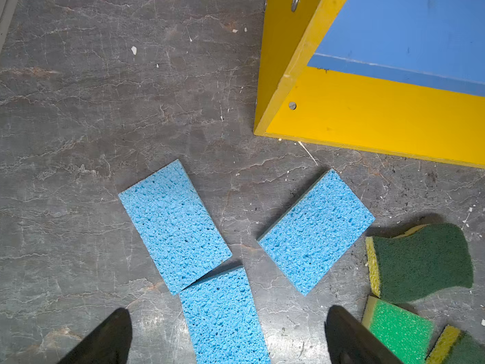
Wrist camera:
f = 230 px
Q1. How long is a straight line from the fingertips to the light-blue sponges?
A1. 175 mm

